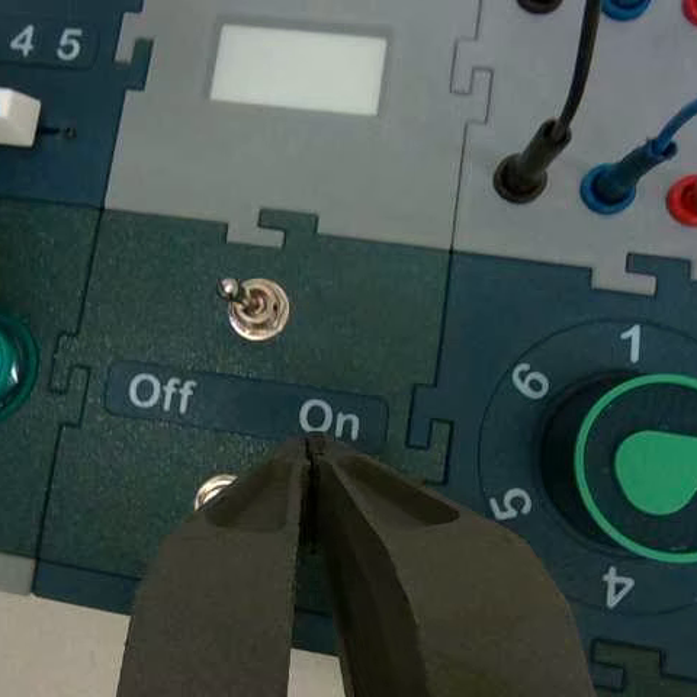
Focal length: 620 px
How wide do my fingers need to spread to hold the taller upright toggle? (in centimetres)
1.7 centimetres.
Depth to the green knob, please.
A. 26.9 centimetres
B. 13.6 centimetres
B.
